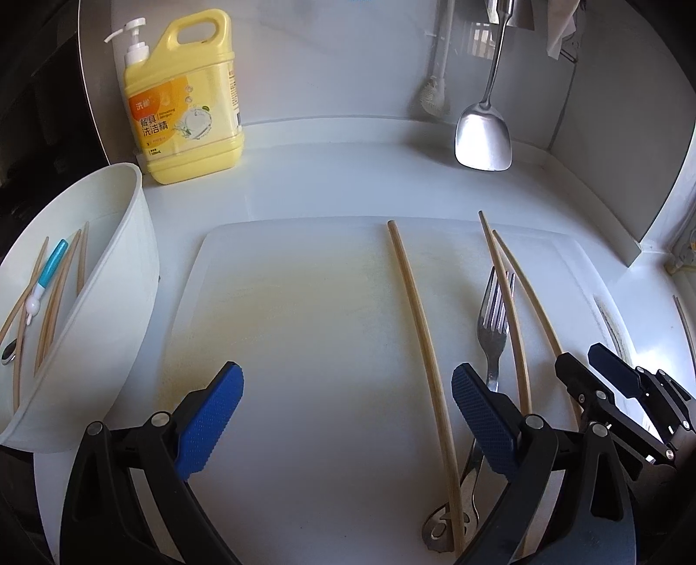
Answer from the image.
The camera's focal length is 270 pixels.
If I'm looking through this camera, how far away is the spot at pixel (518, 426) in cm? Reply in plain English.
It's 6.2 cm away.
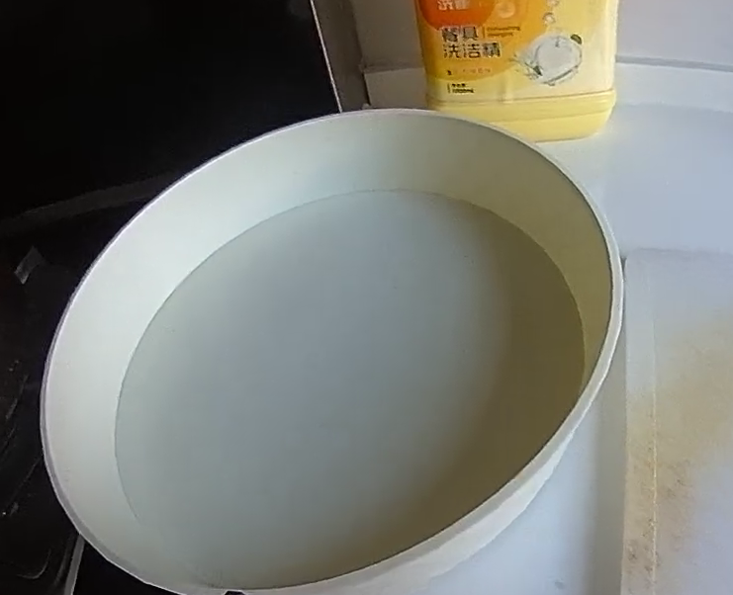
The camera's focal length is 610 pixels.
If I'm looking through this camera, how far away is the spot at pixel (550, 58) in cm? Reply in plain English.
It's 38.0 cm away.
